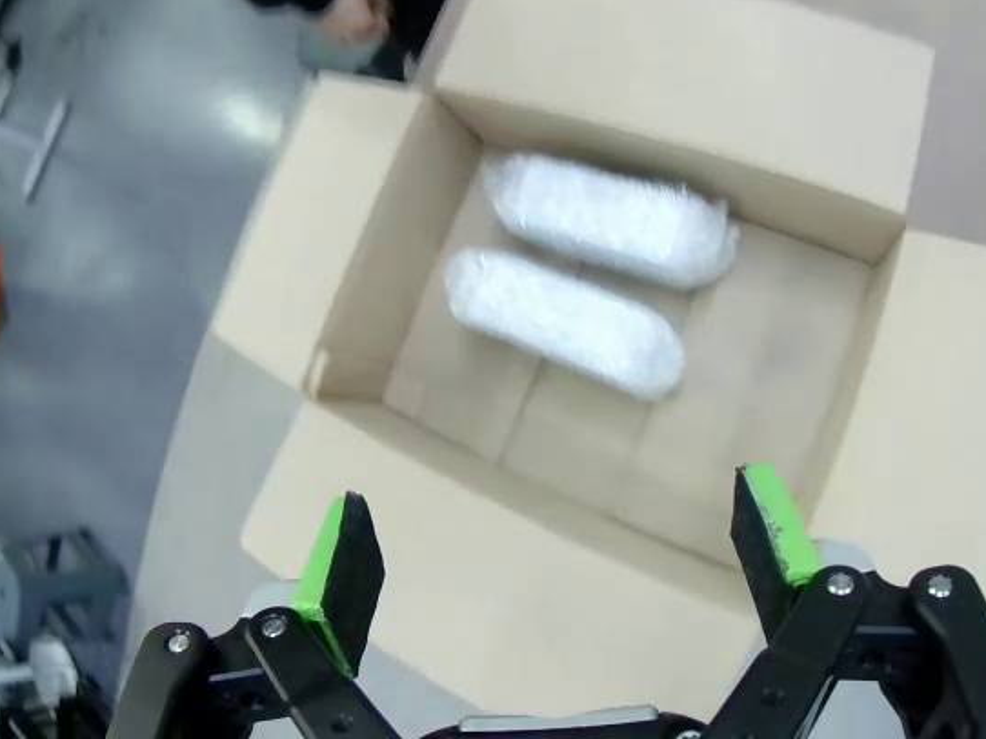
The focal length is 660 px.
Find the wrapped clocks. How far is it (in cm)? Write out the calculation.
Pixel: (563, 321)
Endpoints: (444, 269), (682, 368)
Apparent span = sqrt((682 - 444)^2 + (368 - 269)^2) = 258 px
Real span ≈ 18.3 cm
Distance = focal length * real span / apparent span = 660 * 18.3 / 258 = 46.8 cm
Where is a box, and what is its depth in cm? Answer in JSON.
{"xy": [695, 66], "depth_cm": 40.4}
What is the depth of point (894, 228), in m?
0.369
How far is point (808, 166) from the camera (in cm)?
37.1
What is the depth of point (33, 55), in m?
2.797
